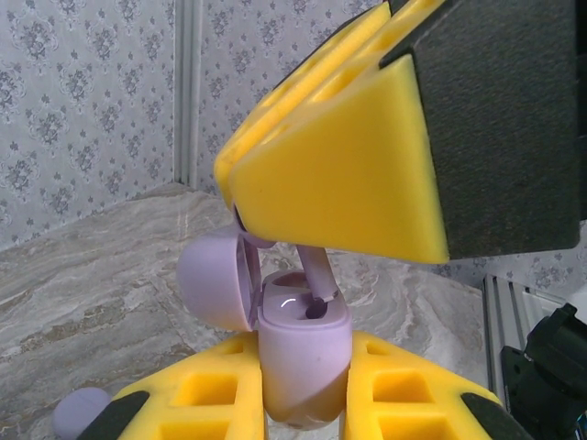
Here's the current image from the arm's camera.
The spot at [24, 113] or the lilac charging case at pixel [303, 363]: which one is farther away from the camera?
The spot at [24, 113] is the farther one.
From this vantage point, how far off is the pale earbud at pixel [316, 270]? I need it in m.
0.077 m, roughly.
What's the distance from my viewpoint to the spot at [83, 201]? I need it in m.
The spot at [83, 201] sits about 0.681 m away.
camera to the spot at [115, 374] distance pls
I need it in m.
Estimated at 0.392 m.
